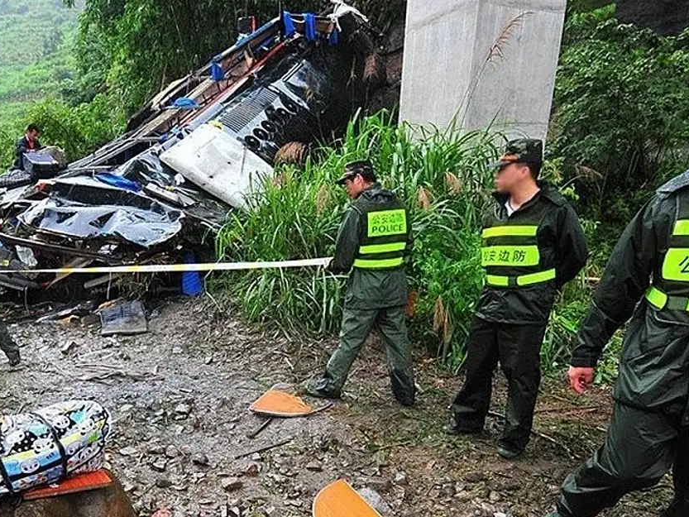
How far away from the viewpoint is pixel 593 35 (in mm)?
6102

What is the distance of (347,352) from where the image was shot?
3.33 m

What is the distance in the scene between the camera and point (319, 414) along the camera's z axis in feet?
10.8

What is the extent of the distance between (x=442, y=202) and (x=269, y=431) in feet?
6.88

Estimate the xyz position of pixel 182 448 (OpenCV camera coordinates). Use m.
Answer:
(-0.82, 0.97, 3.06)

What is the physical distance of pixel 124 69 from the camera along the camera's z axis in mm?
11699

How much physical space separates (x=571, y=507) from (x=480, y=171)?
2.98 m

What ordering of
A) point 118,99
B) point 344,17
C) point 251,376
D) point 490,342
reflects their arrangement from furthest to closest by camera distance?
point 118,99, point 344,17, point 251,376, point 490,342

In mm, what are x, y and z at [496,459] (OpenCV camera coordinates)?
(738, 974, 2800)

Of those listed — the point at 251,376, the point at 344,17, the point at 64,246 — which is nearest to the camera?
the point at 251,376

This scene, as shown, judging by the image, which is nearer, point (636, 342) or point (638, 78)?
point (636, 342)

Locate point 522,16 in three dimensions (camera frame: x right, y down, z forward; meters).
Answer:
(1.50, -2.04, 4.87)

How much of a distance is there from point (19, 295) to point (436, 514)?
15.3 feet

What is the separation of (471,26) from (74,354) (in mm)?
4030

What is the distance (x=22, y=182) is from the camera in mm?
6262

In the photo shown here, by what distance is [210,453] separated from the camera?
301 centimetres

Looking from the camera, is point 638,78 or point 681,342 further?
point 638,78

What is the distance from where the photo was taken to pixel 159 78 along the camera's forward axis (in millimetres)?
10961

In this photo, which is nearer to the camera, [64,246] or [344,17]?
[64,246]

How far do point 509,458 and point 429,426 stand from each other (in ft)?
1.60

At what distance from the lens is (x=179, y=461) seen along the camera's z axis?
2.94 m

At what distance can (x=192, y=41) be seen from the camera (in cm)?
1053

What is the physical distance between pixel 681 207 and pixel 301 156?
423cm
